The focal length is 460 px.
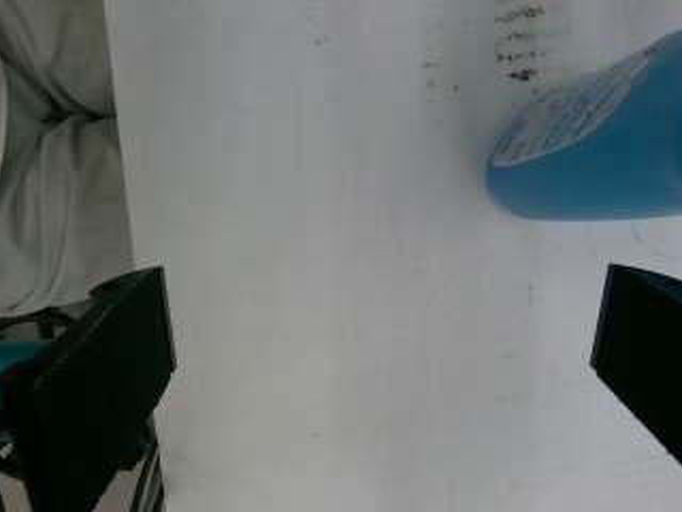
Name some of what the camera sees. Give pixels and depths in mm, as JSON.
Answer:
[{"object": "bottle", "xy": [648, 137], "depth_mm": 134}]

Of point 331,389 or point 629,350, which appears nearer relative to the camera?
point 629,350

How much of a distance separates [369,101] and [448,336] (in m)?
0.148

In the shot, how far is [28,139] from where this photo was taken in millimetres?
372

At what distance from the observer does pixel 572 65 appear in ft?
0.889

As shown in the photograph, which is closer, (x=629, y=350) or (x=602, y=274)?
(x=629, y=350)

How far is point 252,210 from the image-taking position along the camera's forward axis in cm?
27.4

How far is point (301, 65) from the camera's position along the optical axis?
0.267m

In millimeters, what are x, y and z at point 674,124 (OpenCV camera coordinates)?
(88, -35, 123)

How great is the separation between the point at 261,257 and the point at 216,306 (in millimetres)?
41

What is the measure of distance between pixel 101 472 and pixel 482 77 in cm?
27.0

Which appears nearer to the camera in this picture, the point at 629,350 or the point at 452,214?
the point at 629,350

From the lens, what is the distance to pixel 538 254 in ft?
0.925

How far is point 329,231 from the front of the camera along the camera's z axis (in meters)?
0.277

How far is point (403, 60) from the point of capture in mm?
268

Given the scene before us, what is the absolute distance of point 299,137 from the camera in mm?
271

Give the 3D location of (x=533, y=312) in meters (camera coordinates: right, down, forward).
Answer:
(0.118, 0.035, 0.285)

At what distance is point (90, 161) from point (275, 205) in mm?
219
